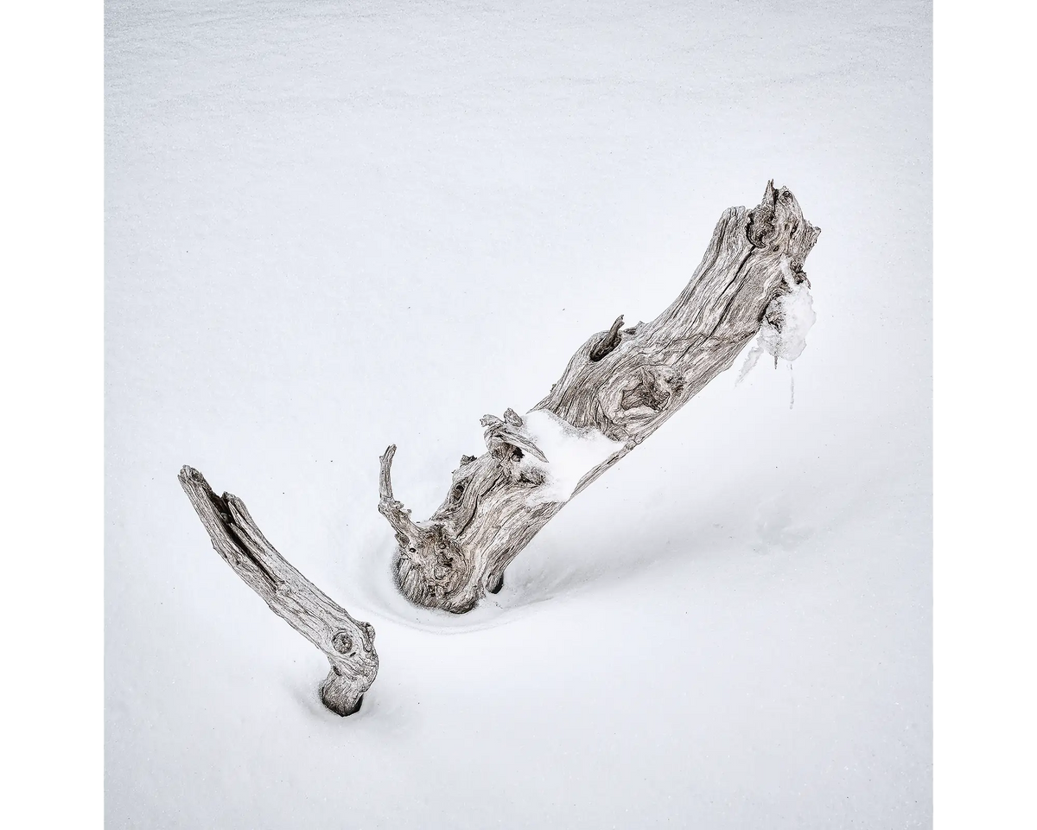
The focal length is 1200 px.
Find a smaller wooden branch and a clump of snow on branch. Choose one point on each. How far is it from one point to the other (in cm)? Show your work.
Smaller wooden branch: pixel (289, 593), depth ≈ 256.4 cm
Clump of snow on branch: pixel (783, 328), depth ≈ 285.0 cm
Offset in the image plane ≈ 126.3 cm
Depth offset = 285.0 - 256.4 = 28.6 cm
Distance = √(offset in the image plane² + depth offset²) = √(126.3² + 28.6²) = 129.5 cm
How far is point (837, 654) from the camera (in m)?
2.67
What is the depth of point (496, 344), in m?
3.72
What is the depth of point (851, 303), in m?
3.60
